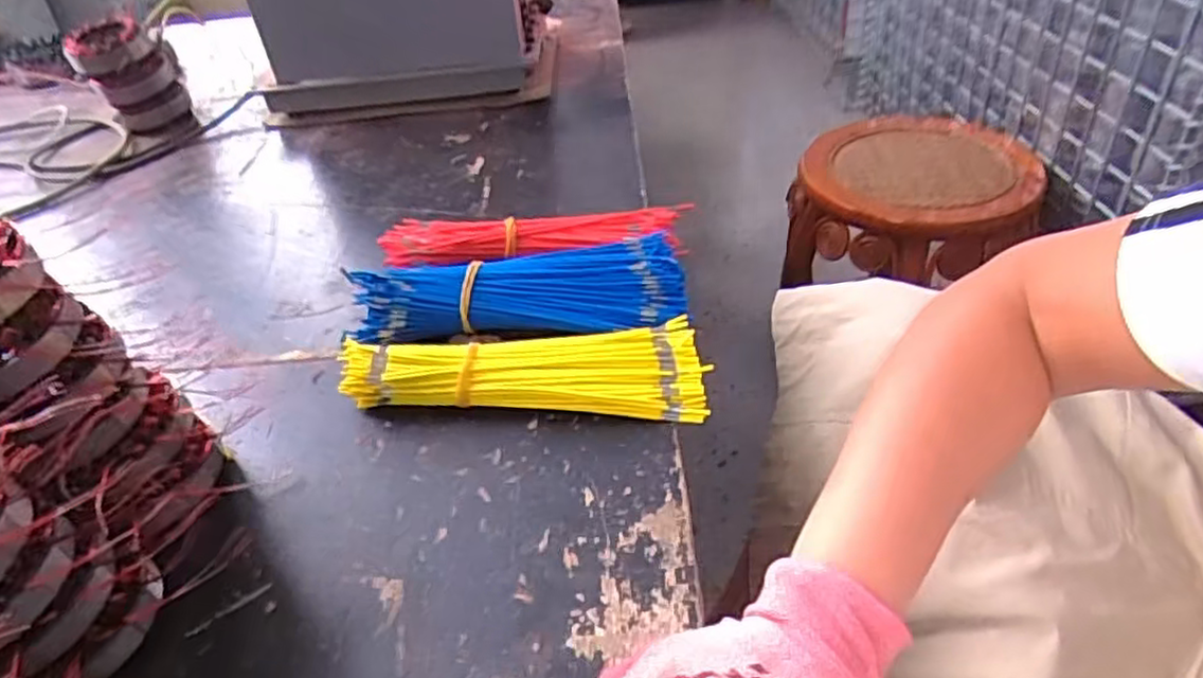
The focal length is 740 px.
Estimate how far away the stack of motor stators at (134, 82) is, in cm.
88.8
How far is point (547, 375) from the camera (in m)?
0.48
